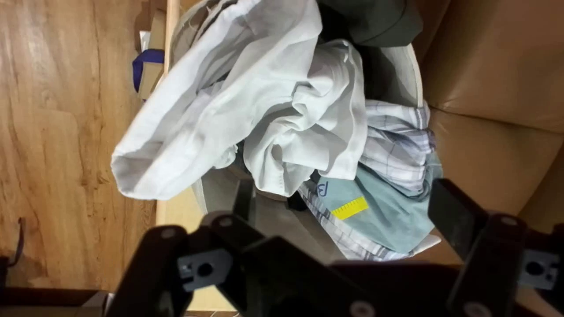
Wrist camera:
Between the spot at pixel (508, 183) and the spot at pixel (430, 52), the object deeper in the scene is the spot at pixel (508, 183).
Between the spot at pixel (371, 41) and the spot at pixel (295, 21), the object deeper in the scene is the spot at pixel (371, 41).
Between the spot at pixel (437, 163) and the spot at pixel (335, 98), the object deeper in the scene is the spot at pixel (437, 163).
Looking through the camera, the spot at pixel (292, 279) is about 81 millimeters away.
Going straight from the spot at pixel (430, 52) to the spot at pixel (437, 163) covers 527 millimeters.
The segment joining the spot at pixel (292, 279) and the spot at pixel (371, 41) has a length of 338 millimeters.
